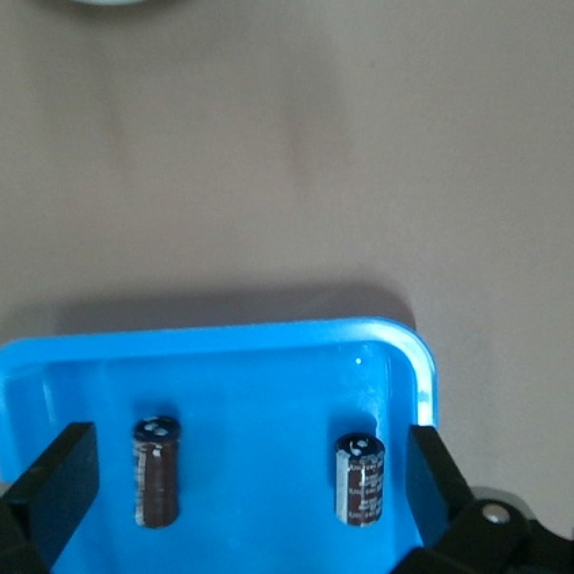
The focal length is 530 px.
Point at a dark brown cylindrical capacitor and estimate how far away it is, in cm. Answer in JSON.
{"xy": [360, 452], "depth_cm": 30.6}
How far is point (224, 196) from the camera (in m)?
0.30
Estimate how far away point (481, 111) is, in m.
0.28
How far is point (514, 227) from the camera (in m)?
0.30
